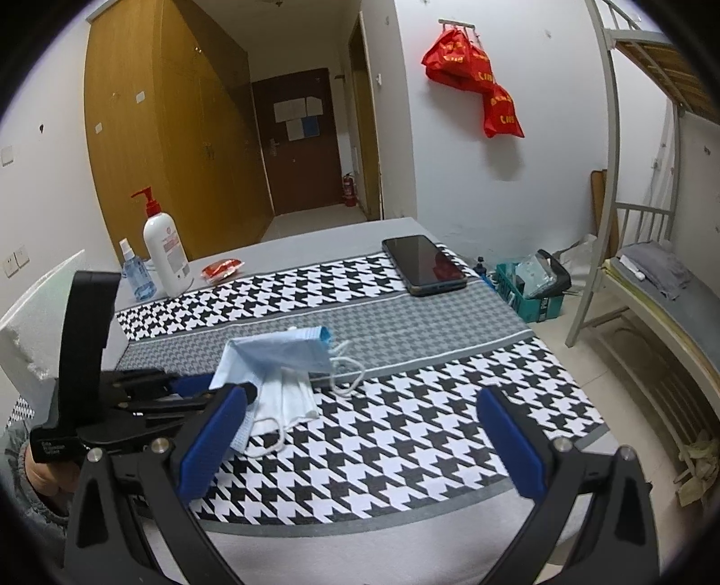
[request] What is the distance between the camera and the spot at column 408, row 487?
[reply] 14.8 cm
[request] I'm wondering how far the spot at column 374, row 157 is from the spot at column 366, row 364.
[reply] 269.7 cm
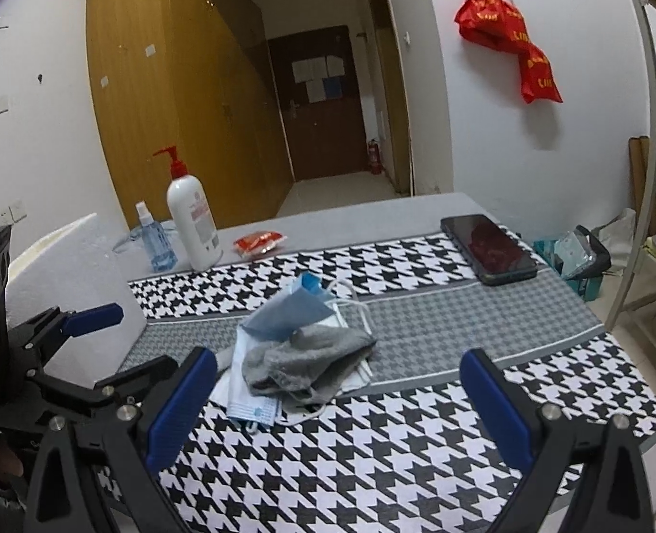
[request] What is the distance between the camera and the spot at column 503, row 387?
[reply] 7.6 cm
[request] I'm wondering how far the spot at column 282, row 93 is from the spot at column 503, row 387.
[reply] 400.0 cm
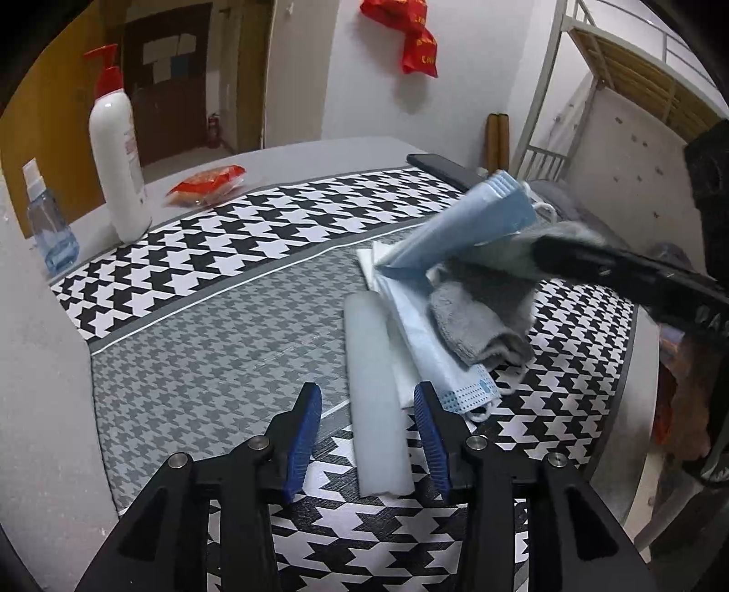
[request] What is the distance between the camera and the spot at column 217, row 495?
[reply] 6.0 cm
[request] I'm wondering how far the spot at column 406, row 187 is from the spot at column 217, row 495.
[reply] 33.6 cm
